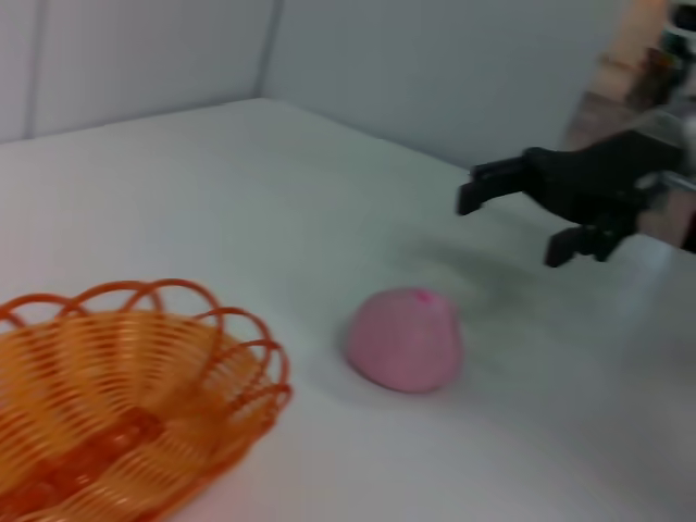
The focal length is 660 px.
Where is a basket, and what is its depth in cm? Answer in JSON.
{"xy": [121, 404], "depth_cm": 28.0}
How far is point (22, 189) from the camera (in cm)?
44.1
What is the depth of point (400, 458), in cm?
30.2
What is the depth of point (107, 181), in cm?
48.8
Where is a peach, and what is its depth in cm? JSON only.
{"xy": [405, 338], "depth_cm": 33.1}
